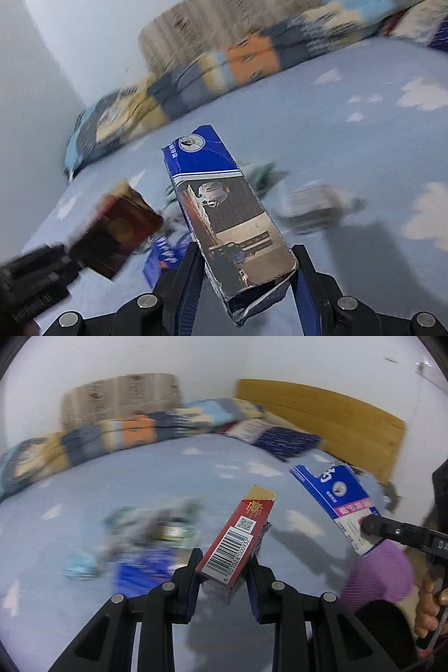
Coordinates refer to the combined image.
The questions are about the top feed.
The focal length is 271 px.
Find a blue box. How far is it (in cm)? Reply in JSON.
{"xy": [228, 219], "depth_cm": 11.2}
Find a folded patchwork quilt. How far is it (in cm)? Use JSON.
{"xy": [232, 65], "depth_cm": 88.0}
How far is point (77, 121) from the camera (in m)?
1.26
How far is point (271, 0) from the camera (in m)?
0.91
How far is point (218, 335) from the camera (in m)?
0.25
